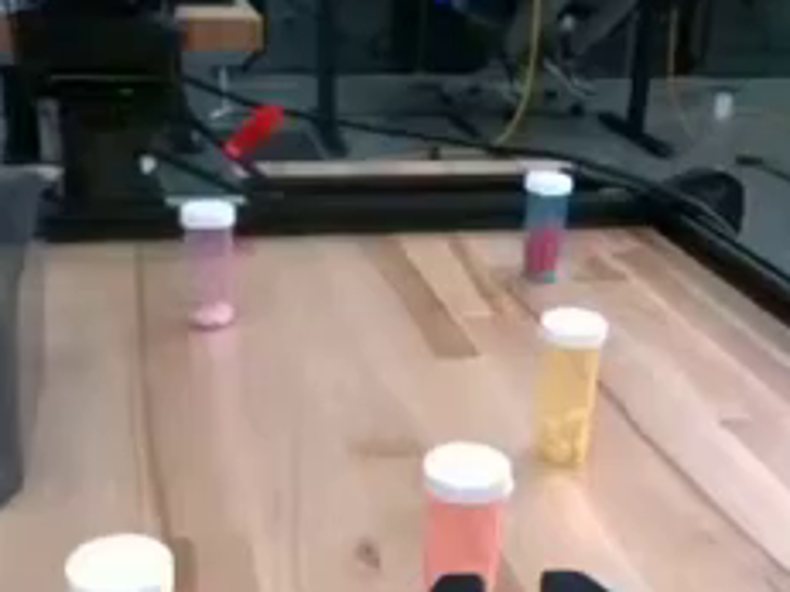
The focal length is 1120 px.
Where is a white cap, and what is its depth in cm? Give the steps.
Location: (117, 569)
Edge pixels: (66, 573), (172, 573)
Apparent size = 172 − 66 = 106 px
Actual size ≈ 2.6 cm
Distance from the camera = focal length × actual size / apparent size = 1120 × 2.6 / 106 = 27.5 cm
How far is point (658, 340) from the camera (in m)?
0.60
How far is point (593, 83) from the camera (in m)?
5.04
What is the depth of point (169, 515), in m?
0.41
